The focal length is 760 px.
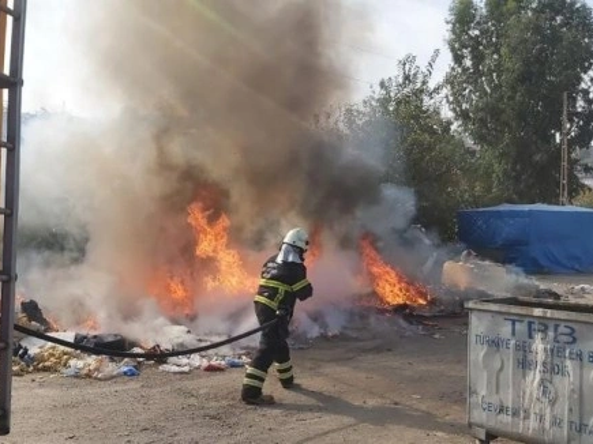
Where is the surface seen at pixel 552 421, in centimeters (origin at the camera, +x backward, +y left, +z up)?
(-512, -167, -131)

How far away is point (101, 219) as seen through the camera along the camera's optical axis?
11840mm

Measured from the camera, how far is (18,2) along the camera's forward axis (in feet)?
10.3

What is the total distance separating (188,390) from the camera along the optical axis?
747cm

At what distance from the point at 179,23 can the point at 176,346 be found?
5.49 meters

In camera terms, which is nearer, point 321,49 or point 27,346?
point 27,346

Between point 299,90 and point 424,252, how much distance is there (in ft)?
14.6

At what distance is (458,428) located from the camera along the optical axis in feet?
21.1

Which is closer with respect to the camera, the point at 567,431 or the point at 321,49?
the point at 567,431

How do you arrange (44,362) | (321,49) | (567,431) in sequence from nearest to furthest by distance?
(567,431), (44,362), (321,49)

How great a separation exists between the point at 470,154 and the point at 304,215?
23323 millimetres

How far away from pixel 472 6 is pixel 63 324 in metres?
33.5

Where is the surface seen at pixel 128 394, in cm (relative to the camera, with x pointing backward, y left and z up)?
(-722, 161, -165)

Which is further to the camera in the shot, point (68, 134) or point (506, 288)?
point (506, 288)

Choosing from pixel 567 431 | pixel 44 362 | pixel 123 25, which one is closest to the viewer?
pixel 567 431

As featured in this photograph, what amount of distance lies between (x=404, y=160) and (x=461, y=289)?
6253 mm

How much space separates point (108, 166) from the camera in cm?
1184

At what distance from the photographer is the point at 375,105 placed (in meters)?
20.3

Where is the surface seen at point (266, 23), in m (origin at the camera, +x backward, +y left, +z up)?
(-12.92, 0.51, 3.36)

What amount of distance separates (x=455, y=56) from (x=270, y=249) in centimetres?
2933

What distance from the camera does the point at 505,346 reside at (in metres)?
5.34

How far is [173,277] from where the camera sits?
1168 centimetres

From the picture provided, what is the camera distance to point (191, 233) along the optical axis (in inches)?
474
